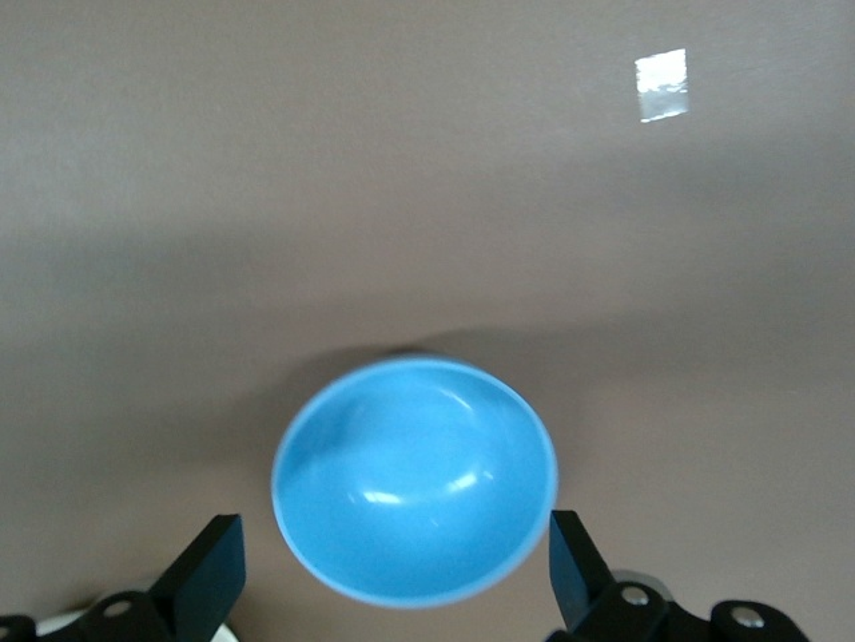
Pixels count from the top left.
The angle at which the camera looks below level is 73°.
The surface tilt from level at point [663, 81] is 0°.
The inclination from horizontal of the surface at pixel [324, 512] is 60°.
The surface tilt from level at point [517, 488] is 61°.
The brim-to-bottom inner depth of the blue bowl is 4.5 centimetres.
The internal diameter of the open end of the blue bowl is 12.6 centimetres.
